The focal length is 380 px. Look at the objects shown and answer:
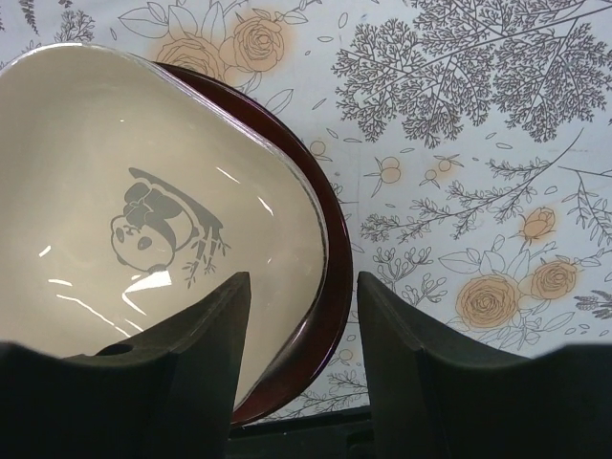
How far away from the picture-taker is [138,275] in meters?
0.187

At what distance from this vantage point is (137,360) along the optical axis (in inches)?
2.50

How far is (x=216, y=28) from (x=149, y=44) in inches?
1.45

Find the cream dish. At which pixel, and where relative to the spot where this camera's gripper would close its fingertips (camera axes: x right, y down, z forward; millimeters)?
[143,210], offset (-76, -30, 28)

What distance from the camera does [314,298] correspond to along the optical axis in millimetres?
151

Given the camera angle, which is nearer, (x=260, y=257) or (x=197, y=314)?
(x=197, y=314)

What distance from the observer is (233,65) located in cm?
19.8

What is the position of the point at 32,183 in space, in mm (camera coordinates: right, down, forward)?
(-118, -22, 160)

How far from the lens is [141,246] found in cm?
18.3

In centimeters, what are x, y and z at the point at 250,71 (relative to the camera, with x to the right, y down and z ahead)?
(-3.0, -8.6, 19.8)

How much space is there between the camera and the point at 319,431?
0.275 metres

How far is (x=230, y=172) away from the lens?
16.1cm

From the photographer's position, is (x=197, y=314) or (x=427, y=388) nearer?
(x=427, y=388)

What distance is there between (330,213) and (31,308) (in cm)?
14.8

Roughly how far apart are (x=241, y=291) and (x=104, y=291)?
0.100 m

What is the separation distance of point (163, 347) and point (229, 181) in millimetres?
97

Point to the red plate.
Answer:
(333, 259)

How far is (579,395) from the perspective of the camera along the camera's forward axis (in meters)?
0.033

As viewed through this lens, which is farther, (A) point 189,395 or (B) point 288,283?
(B) point 288,283
